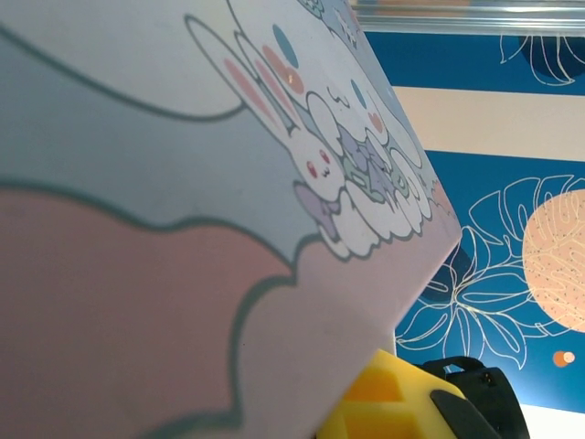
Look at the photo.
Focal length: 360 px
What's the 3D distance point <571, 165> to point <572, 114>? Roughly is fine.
Between point <571, 165> and point <572, 114>, the distance is 0.09 metres.

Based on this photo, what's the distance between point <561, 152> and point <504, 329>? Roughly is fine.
A straight line from point <561, 152> to point <504, 329> would be 0.32 metres long.

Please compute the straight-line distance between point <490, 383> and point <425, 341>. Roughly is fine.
The distance from point <490, 383> to point <425, 341> is 0.42 metres.

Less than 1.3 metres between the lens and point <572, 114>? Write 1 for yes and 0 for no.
1

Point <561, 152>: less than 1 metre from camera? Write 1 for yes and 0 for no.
1

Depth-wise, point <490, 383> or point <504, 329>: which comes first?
Of the two, point <490, 383> and point <504, 329>, the one nearest the camera is point <490, 383>.

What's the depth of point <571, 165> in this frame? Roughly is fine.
In this image, the depth of point <571, 165> is roughly 0.60 metres.

